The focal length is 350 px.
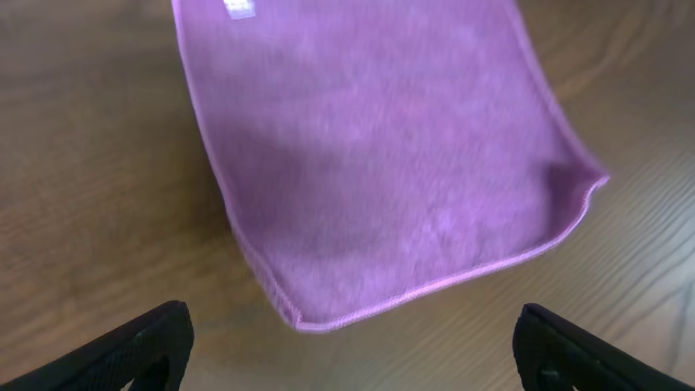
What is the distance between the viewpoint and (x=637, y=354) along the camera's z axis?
26.1 centimetres

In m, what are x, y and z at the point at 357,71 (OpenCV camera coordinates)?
(0.006, -0.106, 0.298)

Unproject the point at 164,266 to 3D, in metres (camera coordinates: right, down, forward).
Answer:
(-0.119, 0.045, 0.224)

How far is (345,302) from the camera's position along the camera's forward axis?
9.28 inches

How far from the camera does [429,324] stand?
242 mm

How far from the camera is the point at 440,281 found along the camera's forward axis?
0.823 feet

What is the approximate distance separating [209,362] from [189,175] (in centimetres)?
12.3

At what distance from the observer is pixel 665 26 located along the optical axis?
39.1cm

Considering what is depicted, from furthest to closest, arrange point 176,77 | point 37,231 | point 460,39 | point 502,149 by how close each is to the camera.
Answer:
point 460,39, point 502,149, point 176,77, point 37,231

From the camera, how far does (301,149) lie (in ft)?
0.874

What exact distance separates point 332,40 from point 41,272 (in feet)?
0.872

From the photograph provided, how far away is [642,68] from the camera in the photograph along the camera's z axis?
36.3cm

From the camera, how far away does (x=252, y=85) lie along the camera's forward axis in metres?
0.277

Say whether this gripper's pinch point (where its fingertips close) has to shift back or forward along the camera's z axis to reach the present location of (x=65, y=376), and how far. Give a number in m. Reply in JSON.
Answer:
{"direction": "back", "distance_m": 0.038}

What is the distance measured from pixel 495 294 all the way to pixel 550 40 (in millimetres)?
266

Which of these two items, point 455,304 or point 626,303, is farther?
point 626,303

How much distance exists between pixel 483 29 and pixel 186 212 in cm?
31.4

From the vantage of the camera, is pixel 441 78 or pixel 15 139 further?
pixel 441 78

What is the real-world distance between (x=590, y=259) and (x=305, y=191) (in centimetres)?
23.2

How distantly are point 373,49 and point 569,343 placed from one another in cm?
28.6

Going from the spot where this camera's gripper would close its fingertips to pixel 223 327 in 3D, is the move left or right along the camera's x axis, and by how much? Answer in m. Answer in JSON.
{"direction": "left", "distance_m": 0.079}

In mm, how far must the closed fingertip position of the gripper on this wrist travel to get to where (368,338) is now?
150

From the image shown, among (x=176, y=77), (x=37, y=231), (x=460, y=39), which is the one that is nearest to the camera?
(x=37, y=231)

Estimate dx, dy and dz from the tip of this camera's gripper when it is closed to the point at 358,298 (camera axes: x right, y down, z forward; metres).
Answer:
(0.006, 0.035, 0.143)

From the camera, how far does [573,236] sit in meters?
0.285

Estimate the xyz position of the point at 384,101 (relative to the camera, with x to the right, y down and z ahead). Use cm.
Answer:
(2.8, -7.9, 29.3)
